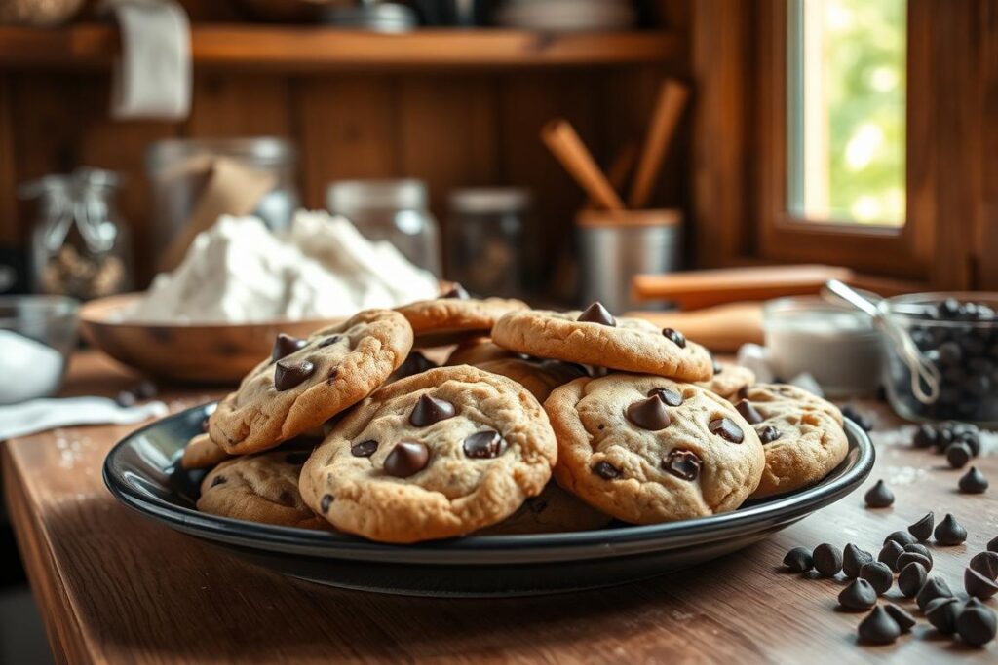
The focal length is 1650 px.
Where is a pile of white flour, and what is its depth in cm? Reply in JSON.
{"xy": [282, 274], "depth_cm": 94.0}
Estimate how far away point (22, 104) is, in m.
1.200
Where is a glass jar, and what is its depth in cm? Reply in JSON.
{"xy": [200, 168], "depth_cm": 112.9}
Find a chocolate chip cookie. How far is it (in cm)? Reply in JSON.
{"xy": [432, 457], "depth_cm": 60.4}
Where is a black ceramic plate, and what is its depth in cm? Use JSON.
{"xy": [469, 554], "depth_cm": 57.9}
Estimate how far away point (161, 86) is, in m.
1.080
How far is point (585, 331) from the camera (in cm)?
64.9
